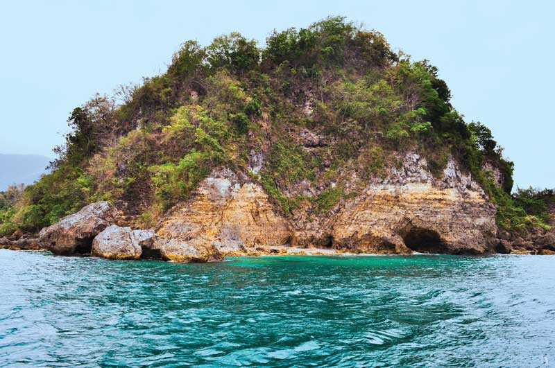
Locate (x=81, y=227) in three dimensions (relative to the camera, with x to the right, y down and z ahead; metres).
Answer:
(-12.50, 2.79, 22.45)

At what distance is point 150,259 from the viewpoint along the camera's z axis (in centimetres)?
2067

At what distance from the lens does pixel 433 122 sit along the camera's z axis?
39.1 meters

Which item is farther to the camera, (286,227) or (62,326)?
(286,227)

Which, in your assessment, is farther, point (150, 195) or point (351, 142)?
point (351, 142)

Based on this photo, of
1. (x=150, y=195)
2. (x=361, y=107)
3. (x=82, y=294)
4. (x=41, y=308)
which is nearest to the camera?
(x=41, y=308)

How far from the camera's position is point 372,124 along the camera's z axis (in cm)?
3719

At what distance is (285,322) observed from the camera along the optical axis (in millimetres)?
7672

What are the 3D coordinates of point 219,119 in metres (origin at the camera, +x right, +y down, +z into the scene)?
(-5.48, -6.10, 33.28)

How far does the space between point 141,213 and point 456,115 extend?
33.3m

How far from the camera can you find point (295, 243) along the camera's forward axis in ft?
106

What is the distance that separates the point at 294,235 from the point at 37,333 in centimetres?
2629

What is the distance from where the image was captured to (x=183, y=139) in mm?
32719

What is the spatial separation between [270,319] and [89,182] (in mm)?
30009

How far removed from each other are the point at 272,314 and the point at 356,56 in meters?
41.0

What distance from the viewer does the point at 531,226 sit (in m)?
41.6

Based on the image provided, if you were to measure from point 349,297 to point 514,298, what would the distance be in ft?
17.1

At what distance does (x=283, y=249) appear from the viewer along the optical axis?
28.4 meters

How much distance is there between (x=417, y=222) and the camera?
1241 inches

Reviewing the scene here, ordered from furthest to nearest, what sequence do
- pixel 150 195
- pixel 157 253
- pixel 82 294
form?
pixel 150 195 → pixel 157 253 → pixel 82 294

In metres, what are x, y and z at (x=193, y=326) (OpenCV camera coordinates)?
(-1.74, 2.98, 7.33)

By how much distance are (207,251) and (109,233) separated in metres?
6.32

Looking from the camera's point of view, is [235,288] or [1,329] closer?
[1,329]
